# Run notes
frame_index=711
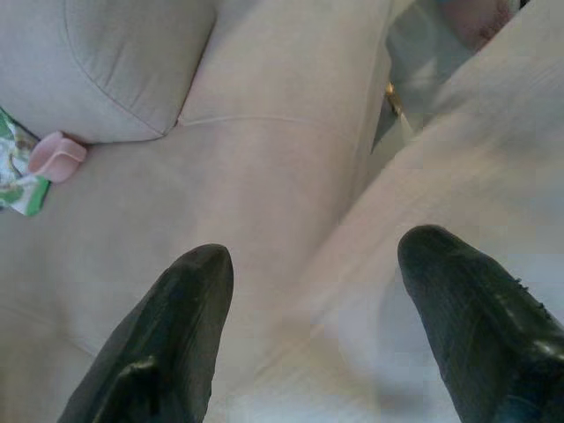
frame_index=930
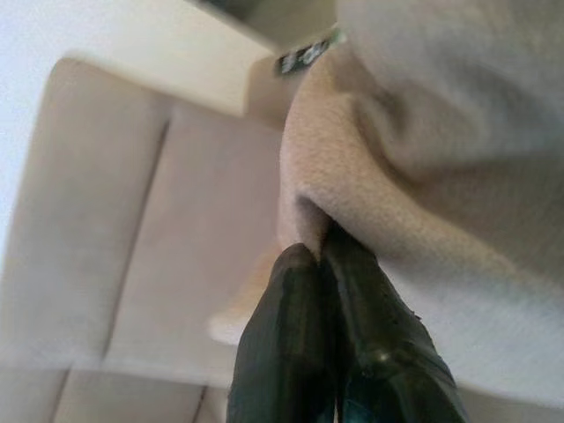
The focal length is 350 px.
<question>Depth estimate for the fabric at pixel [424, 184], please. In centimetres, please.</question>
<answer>about 8.6cm</answer>
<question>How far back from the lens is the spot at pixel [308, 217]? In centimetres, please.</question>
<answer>about 8.2cm</answer>
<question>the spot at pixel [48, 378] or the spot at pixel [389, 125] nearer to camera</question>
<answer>the spot at pixel [389, 125]</answer>
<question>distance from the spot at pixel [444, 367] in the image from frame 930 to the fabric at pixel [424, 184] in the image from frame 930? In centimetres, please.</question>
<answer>about 4.2cm</answer>
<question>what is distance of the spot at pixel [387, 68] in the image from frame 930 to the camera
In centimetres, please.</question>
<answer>about 8.5cm</answer>
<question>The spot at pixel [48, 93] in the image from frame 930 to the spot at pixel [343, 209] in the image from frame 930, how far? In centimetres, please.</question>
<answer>about 76.6cm</answer>
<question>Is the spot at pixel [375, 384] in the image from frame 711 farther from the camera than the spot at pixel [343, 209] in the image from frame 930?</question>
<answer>yes</answer>
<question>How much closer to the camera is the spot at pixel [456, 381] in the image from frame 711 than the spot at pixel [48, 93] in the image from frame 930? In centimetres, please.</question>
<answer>58.3cm</answer>
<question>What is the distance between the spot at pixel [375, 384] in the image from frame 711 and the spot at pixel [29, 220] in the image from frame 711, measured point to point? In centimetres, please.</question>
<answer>about 60.7cm</answer>
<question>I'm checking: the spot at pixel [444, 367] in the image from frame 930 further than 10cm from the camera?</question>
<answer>no</answer>
